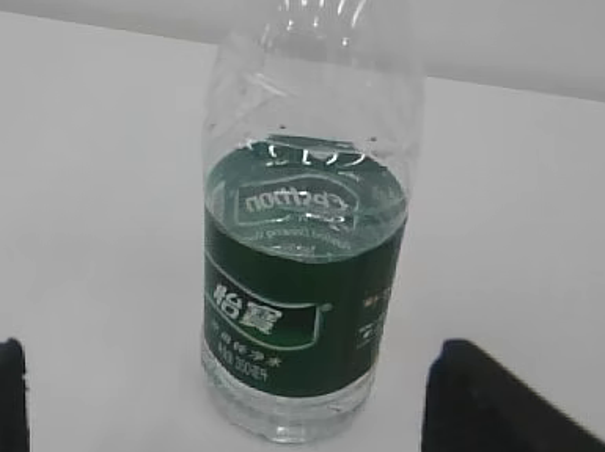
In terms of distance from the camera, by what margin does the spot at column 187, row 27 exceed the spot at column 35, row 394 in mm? approx. 246 mm
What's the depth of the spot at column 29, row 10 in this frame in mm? approx. 512 mm
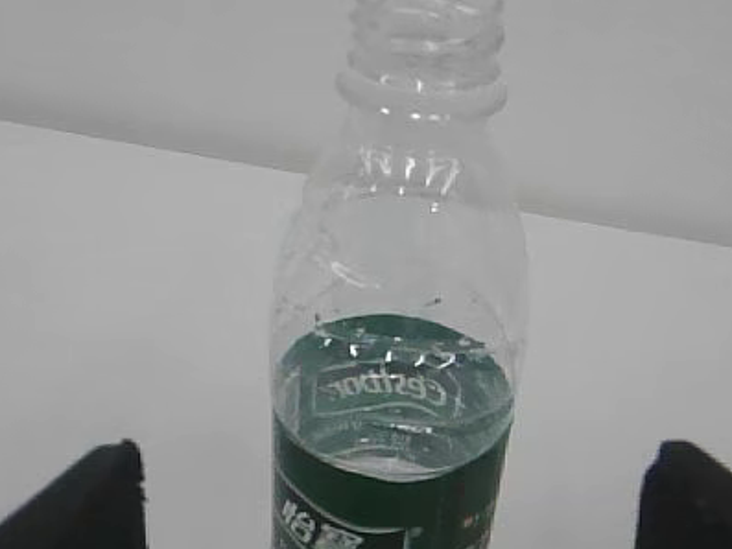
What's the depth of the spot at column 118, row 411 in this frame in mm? approx. 322 mm
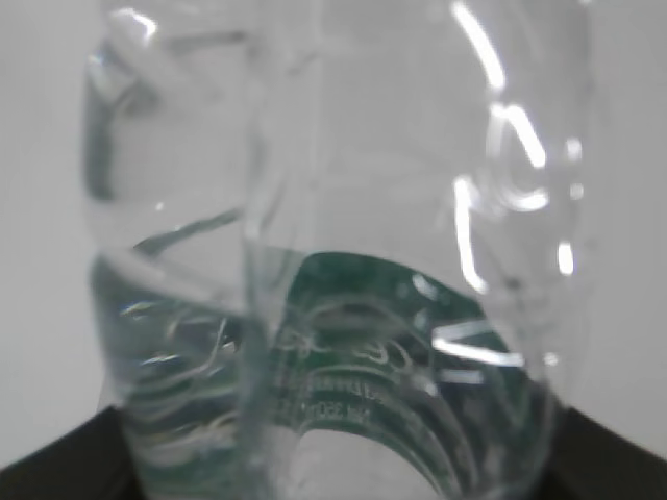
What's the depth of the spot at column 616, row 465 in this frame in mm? approx. 65 mm
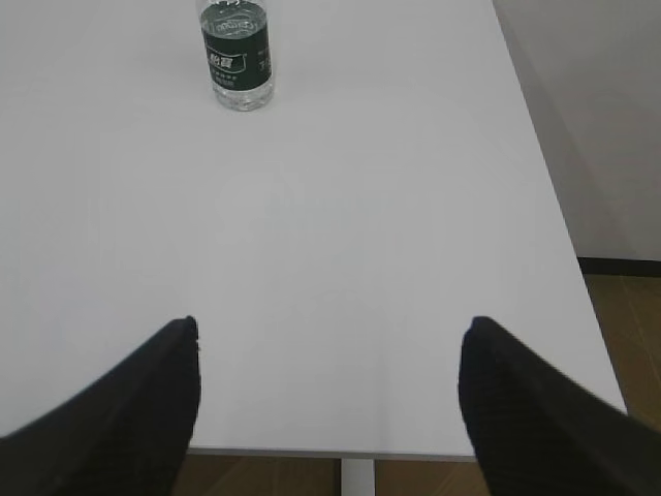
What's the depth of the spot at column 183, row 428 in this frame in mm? approx. 107 mm
